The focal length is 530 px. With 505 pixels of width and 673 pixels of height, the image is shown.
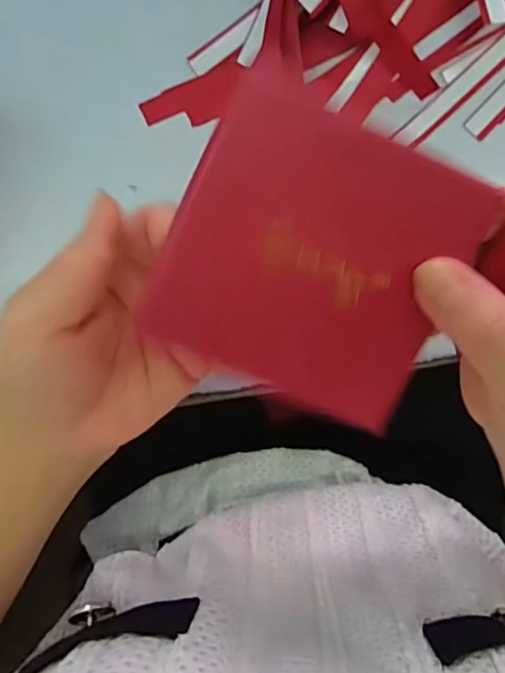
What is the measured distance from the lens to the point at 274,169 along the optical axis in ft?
0.49

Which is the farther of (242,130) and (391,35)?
(391,35)

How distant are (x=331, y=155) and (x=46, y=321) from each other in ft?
0.35

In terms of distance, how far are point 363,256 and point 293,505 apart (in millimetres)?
206

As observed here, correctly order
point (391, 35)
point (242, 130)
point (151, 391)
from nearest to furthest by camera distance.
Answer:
point (242, 130)
point (151, 391)
point (391, 35)

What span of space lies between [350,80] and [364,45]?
0.070 ft

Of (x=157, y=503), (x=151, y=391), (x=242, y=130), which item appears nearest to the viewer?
(x=242, y=130)

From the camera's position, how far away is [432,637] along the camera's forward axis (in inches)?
8.52

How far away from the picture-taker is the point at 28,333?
0.601 ft

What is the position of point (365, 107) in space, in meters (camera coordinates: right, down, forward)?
(0.070, -0.141, 0.303)

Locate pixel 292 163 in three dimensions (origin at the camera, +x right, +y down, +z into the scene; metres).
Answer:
(0.012, -0.052, 0.150)

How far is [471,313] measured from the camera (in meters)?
0.15

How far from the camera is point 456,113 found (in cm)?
29.9

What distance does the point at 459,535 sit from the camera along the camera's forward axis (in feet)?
0.91

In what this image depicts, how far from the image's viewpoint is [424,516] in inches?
11.50

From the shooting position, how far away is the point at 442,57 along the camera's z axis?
290mm

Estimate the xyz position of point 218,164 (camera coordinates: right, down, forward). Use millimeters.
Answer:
(-9, -50, 147)

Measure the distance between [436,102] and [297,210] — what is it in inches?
8.10

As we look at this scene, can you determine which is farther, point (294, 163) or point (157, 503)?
point (157, 503)

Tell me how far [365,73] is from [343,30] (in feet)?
0.10

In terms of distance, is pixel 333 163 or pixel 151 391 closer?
pixel 333 163

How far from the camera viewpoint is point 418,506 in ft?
0.98
